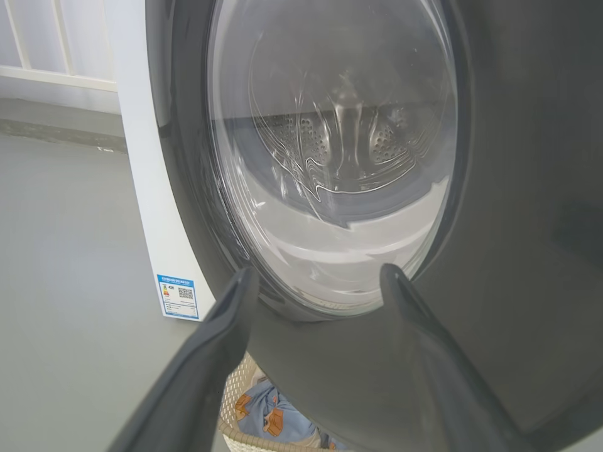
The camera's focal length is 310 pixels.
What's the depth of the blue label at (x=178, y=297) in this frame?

Estimated at 60.2 centimeters.

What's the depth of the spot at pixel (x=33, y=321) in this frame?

Estimated at 62.9 centimeters.

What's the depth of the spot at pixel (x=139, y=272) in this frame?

Estimated at 77.0 centimeters.

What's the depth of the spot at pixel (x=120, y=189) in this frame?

Estimated at 109.8 centimeters.

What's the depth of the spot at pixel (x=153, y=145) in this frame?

Estimated at 44.9 centimeters.

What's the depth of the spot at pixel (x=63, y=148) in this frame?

Estimated at 131.8 centimeters.

